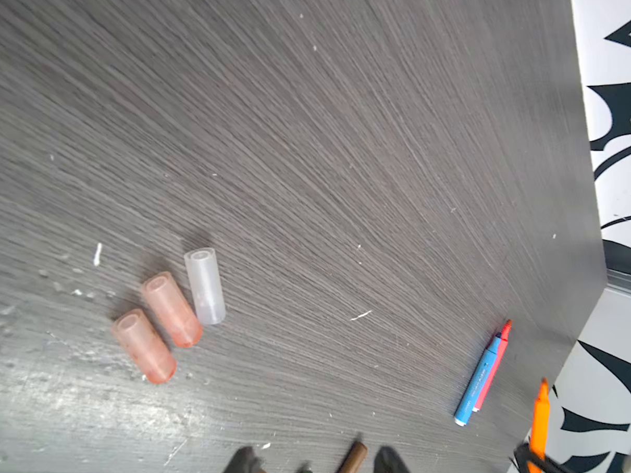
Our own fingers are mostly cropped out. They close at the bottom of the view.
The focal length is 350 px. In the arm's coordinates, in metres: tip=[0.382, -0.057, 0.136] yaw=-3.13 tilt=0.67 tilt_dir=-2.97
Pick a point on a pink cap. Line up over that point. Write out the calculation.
Pink cap: pixel (135, 333)
Going straight down, the gripper lands at: (178, 315)
Error right in the picture ≈ -0.021 m
Error up in the picture ≈ -0.002 m
Picture right, in the arm's axes = (cos(yaw), sin(yaw)) = (cos(-3.13), sin(-3.13)) = (-1.000, -0.012)
Picture up, in the arm's axes = (-sin(yaw), cos(yaw)) = (0.012, -1.000)
Move = error right × picture right + error up × picture up = -0.021 × (-1.000, -0.012) + (-0.002) × (0.012, -1.000) = (0.021, 0.002) m
Target = tip + move = (0.382, -0.057) + (0.021, 0.002) = (0.403, -0.055) m
Distance to move = √(0.021² + 0.002²) = 0.021 m
Lined up to begin with (within 0.02 m)? 0.021 ≥ 0.02, so no
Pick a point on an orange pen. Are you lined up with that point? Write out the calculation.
Orange pen: pixel (534, 472)
Going straight down, the gripper lands at: (178, 315)
Error right in the picture ≈ 0.344 m
Error up in the picture ≈ -0.266 m
Picture right, in the arm's axes = (cos(yaw), sin(yaw)) = (cos(-3.13), sin(-3.13)) = (-1.000, -0.012)
Picture up, in the arm's axes = (-sin(yaw), cos(yaw)) = (0.012, -1.000)
Move = error right × picture right + error up × picture up = 0.344 × (-1.000, -0.012) + (-0.266) × (0.012, -1.000) = (-0.347, 0.262) m
Target = tip + move = (0.382, -0.057) + (-0.347, 0.262) = (0.035, 0.205) m
Distance to move = √((-0.347)² + 0.262²) = 0.435 m
Lined up (within 0.02 m)? 0.435 ≥ 0.02, so no
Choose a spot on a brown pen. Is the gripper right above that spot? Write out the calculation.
Brown pen: pixel (357, 455)
Going straight down, the gripper lands at: (178, 315)
Error right in the picture ≈ 0.142 m
Error up in the picture ≈ -0.185 m
Picture right, in the arm's axes = (cos(yaw), sin(yaw)) = (cos(-3.13), sin(-3.13)) = (-1.000, -0.012)
Picture up, in the arm's axes = (-sin(yaw), cos(yaw)) = (0.012, -1.000)
Move = error right × picture right + error up × picture up = 0.142 × (-1.000, -0.012) + (-0.185) × (0.012, -1.000) = (-0.144, 0.183) m
Target = tip + move = (0.382, -0.057) + (-0.144, 0.183) = (0.238, 0.126) m
Distance to move = √((-0.144)² + 0.183²) = 0.233 m
Lined up (within 0.02 m)? 0.233 ≥ 0.02, so no
